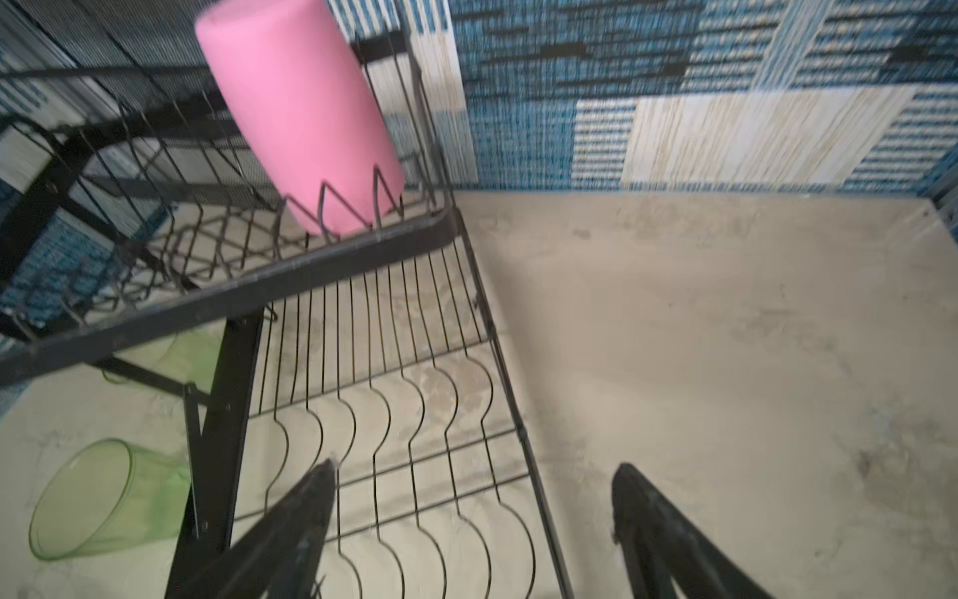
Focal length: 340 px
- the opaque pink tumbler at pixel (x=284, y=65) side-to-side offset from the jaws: 8.8 cm to the left
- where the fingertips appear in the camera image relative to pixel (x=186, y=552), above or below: above
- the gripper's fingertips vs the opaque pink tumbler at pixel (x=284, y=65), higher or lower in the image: lower
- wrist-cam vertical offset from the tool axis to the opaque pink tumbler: 10.7 cm up
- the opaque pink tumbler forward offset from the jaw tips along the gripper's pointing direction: 11.8 cm
